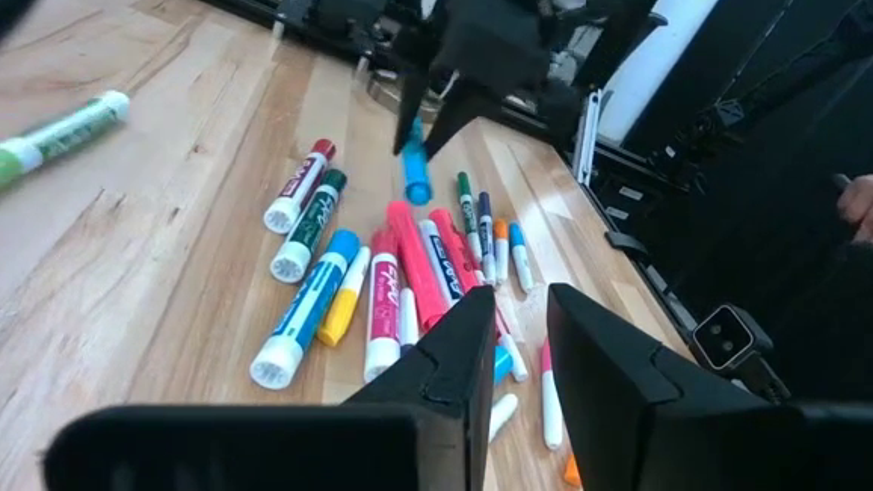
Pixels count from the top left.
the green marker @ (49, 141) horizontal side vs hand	left
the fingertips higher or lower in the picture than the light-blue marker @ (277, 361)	higher
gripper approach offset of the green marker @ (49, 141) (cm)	16.2
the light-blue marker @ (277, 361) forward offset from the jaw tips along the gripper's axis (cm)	8.4
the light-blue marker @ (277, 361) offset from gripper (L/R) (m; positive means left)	0.100
